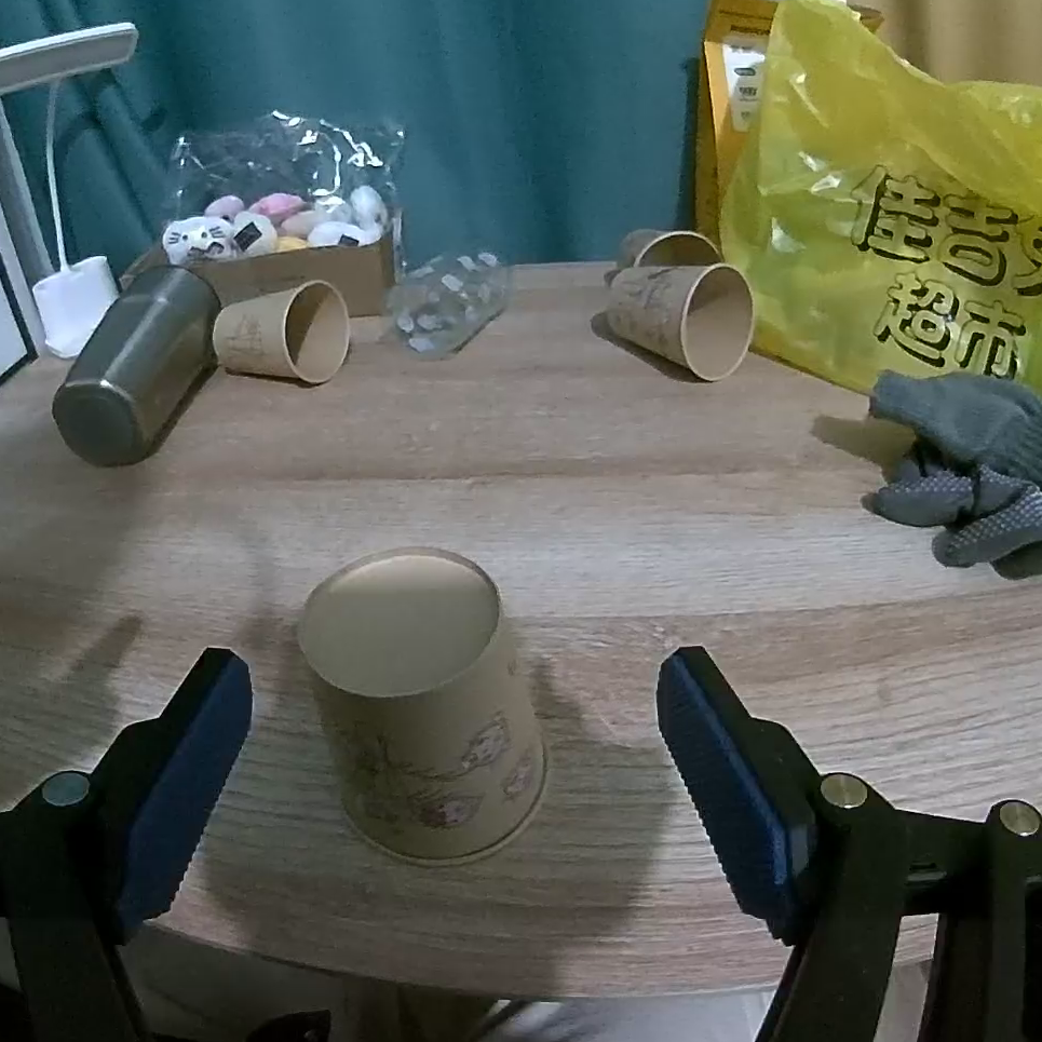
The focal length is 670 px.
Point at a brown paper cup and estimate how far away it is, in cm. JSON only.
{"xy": [427, 721], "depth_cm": 14.9}
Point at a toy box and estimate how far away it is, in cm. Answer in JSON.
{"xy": [281, 246], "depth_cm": 53.3}
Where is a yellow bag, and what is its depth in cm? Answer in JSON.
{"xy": [939, 225], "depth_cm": 31.3}
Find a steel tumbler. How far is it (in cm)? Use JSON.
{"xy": [135, 381], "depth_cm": 37.7}
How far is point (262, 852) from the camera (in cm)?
19.0
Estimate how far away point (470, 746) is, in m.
0.157
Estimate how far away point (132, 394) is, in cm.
36.9
